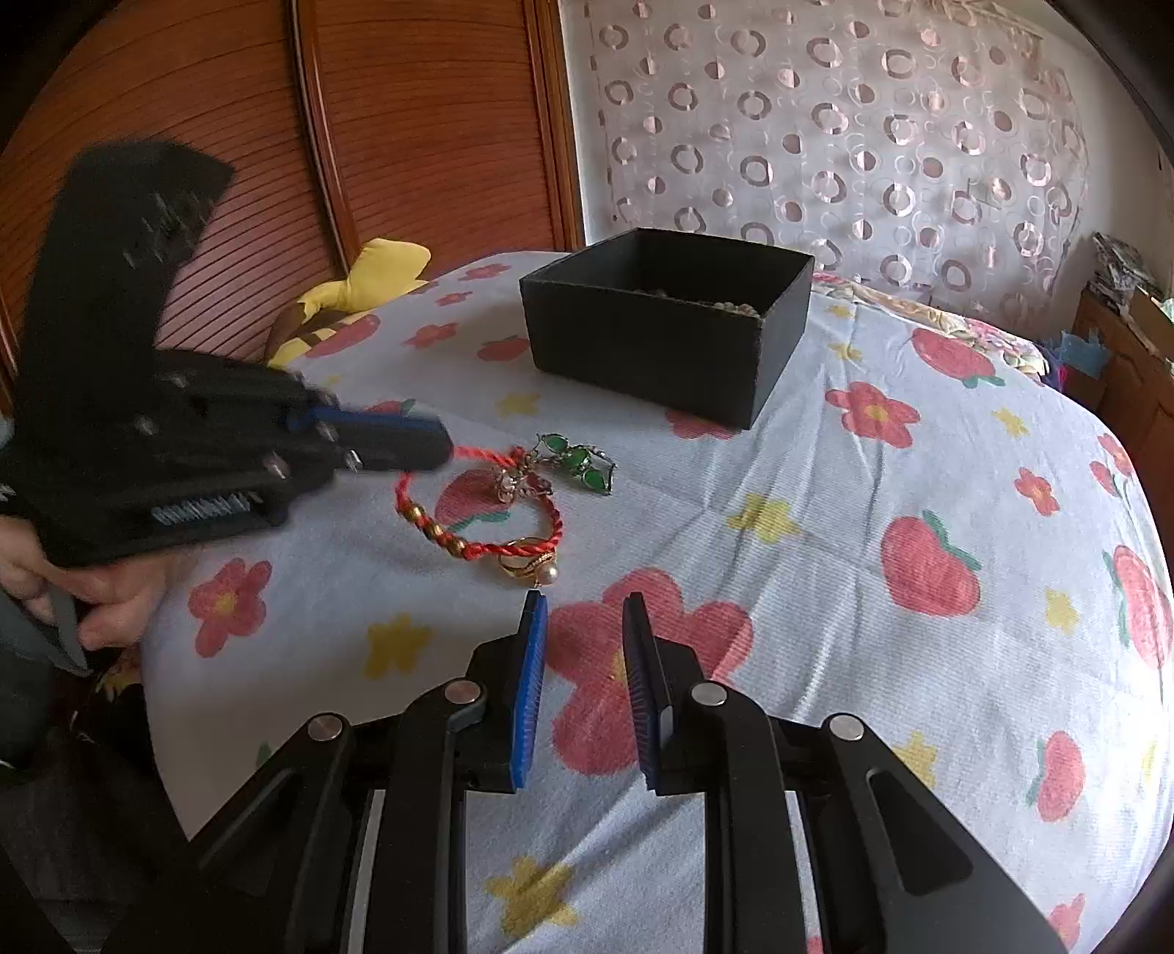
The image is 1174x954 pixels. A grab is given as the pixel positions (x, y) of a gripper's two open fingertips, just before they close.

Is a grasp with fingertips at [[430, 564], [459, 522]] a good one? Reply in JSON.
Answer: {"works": true}

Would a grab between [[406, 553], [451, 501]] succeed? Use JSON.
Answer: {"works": true}

